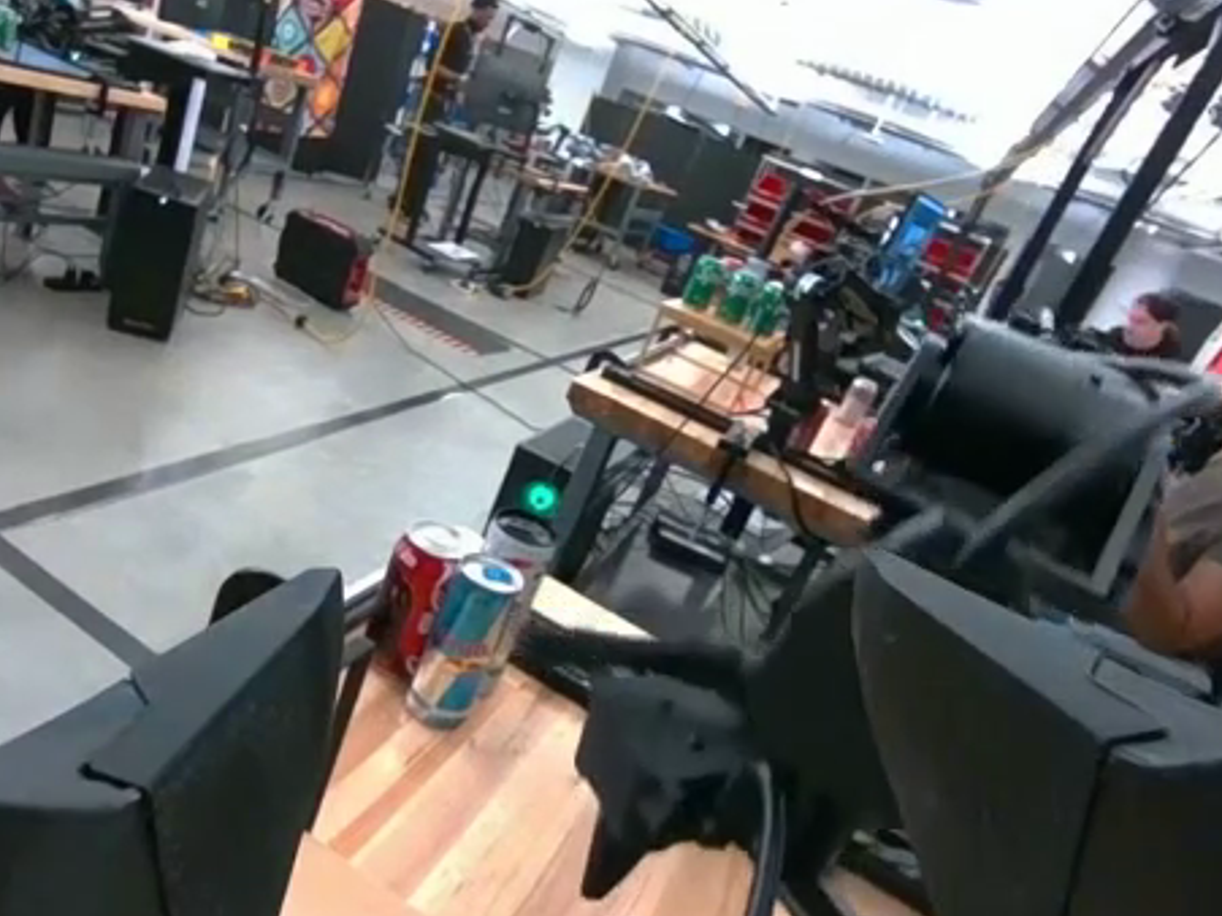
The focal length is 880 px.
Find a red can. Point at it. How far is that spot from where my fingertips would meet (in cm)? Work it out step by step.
Where the fingertips would meet: at (574, 610), depth ≈ 11.0 cm
Red can: at (437, 543), depth ≈ 70.9 cm
Forward = object depth - fingertip depth = 70.9 - 11.0 = 59.9 cm
Right of the fingertips ≈ -5.5 cm
Down from the fingertips ≈ 5.0 cm
Total distance = √(forward² + right² + down²) = √(59.9² + (-5.5)² + 5.0²) = 60.4 cm
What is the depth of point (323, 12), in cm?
513.7
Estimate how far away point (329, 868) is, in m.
0.494
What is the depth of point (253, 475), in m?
2.970
